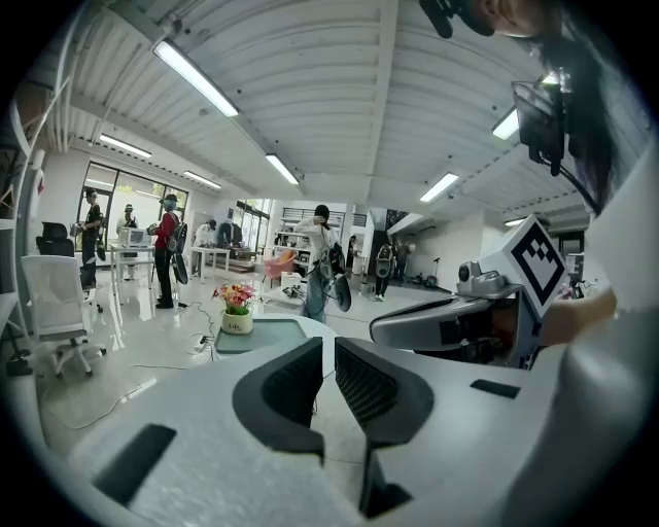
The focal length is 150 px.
which one closer to camera, the point at <288, 284> or the point at <341, 342>? Answer in JSON. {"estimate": "point at <341, 342>"}
Depth check: which is nearer the camera, the point at <238, 348> or the point at <292, 292>? Answer in JSON. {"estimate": "point at <238, 348>"}
From the camera's point of view, which is nearer: the point at <303, 125> or the point at <358, 173>? Answer in JSON. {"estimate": "point at <303, 125>"}
Would you say the point at <357, 157> lies more than 100 cm from where the camera is? Answer in JSON. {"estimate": true}
Between the point at <358, 173> and the point at <341, 342>, how far is it? I need it in cm. Answer in JSON. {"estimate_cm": 355}
